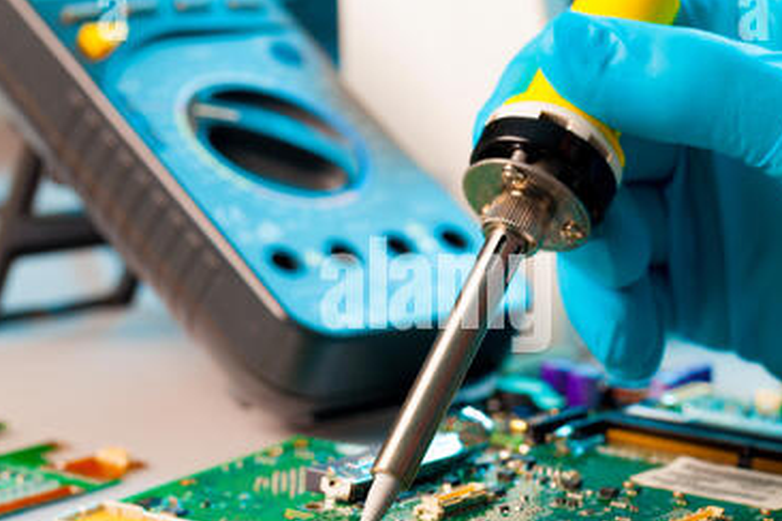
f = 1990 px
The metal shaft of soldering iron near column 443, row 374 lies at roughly 34.7 cm from the camera.
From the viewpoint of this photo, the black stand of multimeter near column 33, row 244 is 61.9 cm away.
